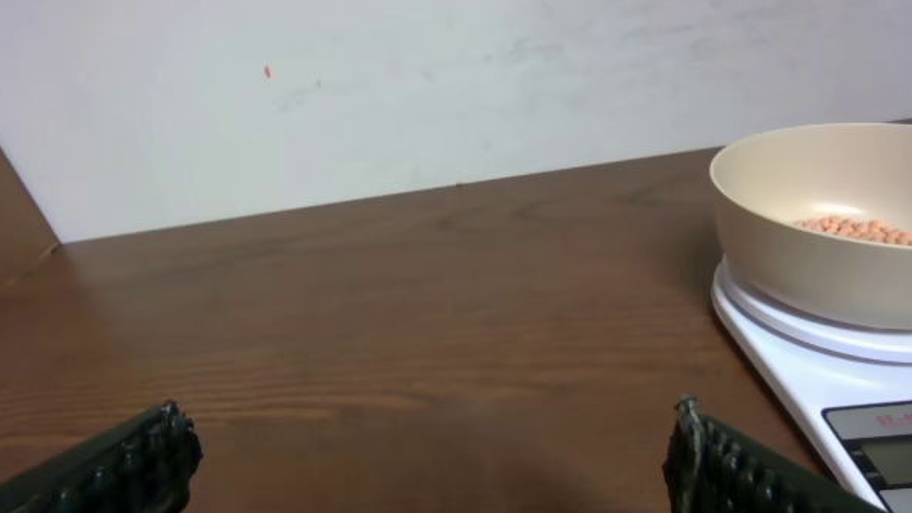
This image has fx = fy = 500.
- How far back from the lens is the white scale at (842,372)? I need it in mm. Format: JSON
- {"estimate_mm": 262}
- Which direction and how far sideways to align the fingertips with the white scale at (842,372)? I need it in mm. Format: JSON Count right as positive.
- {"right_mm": 217}
